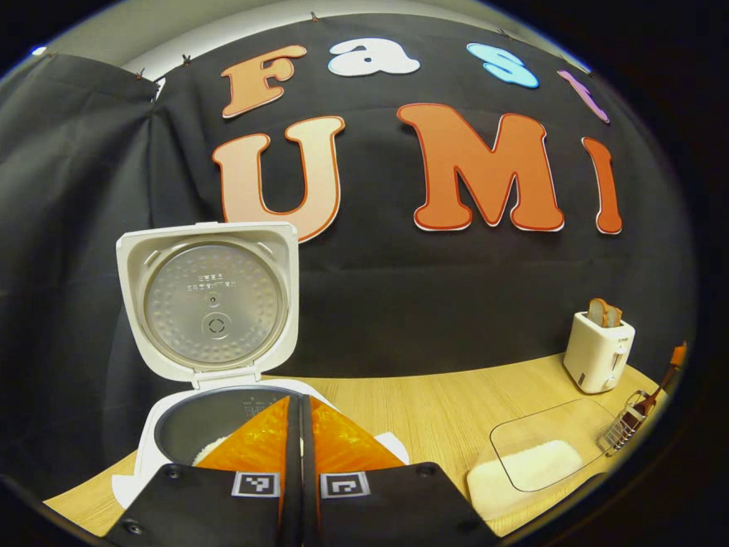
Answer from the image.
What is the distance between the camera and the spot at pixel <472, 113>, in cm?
Around 42.2 cm
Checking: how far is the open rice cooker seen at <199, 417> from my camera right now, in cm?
Around 25.1 cm
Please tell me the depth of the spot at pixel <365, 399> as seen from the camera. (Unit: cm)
Around 54.4 cm
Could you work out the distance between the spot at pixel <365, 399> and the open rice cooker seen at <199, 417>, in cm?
Around 38.1 cm
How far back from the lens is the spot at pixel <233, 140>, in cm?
Around 51.2 cm
